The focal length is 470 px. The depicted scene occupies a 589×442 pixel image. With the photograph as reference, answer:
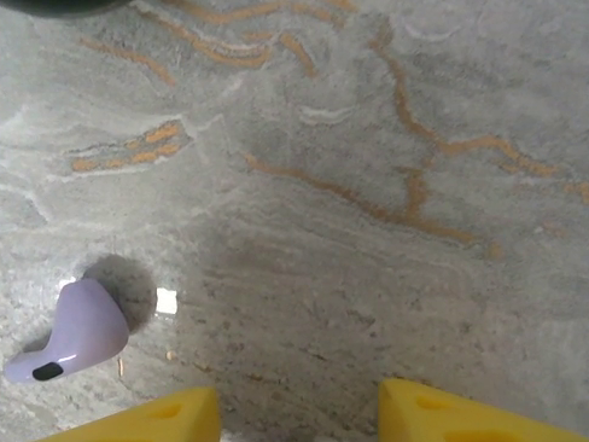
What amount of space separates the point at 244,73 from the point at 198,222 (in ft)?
0.094

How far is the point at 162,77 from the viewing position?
8.3 cm

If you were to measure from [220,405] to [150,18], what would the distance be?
76 mm

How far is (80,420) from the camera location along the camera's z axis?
0.104 meters

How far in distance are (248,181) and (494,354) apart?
0.056 metres

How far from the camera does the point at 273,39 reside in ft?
0.260

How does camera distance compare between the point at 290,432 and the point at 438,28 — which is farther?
the point at 290,432

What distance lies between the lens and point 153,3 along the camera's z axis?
0.263 feet

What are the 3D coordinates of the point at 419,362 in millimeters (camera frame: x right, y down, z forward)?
(24, 27, 91)

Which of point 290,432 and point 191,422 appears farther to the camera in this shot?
point 290,432

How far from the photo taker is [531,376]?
88 millimetres

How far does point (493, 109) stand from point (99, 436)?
8.1 centimetres

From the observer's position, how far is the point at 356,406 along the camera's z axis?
0.310ft

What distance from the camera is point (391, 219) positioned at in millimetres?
85

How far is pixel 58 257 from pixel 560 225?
95 millimetres

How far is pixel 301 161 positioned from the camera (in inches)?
3.30

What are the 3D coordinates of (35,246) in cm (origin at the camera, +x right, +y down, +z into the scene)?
(-5.2, 0.5, 9.5)

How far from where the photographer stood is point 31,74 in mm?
86

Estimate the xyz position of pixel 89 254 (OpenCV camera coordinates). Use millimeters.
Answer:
(-41, 7, 93)
